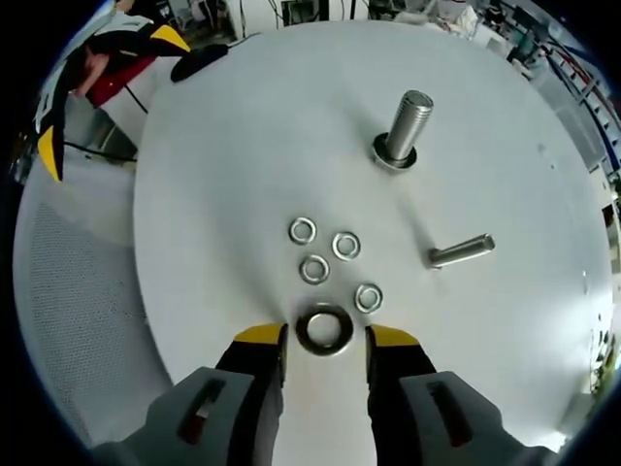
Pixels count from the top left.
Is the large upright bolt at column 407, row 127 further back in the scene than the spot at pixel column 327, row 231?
nope

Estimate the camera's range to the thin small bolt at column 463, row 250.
0.092 m

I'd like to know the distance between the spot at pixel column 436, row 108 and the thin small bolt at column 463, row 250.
0.182 m

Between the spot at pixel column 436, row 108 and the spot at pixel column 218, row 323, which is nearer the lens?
the spot at pixel column 218, row 323

